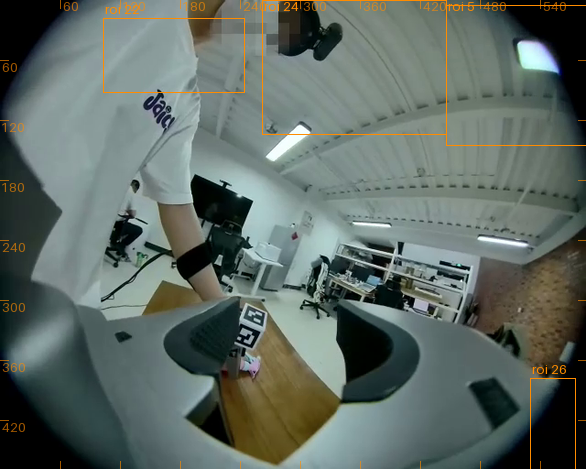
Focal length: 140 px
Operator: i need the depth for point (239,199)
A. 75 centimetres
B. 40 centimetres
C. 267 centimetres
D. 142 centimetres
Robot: C.
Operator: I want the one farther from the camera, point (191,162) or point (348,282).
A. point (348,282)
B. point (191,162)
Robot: A.
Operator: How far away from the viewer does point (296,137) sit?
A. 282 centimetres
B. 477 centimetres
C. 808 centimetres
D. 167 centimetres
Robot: D.
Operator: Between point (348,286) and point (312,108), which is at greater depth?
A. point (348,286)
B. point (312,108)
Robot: A.
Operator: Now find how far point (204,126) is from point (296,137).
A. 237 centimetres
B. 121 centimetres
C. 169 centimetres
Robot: A.
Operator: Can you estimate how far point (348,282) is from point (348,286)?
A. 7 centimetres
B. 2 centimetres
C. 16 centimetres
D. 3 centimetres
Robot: C.
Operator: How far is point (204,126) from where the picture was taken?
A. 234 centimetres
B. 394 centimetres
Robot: A.
